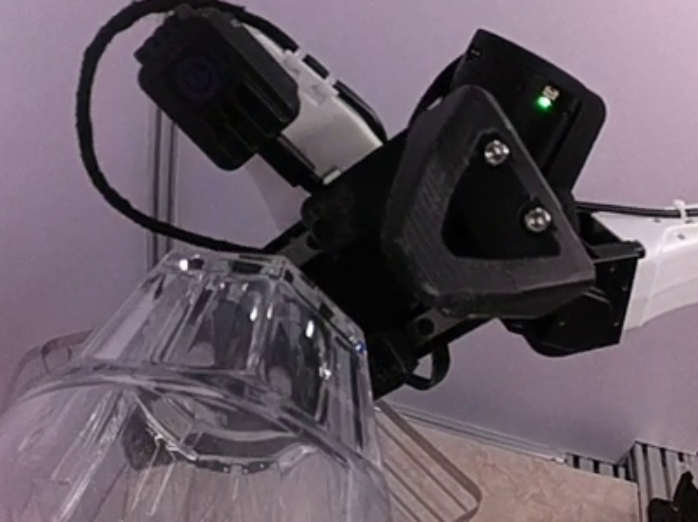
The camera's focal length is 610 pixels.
Input: Is point <6, 373> nearer than 90 centimetres to the camera or not?
Output: yes
Input: Is point <674, 73> nearer than 30 centimetres to the camera or not?
Output: no
Input: Is point <296, 68> nearer than 15 centimetres to the camera or not?
Output: no
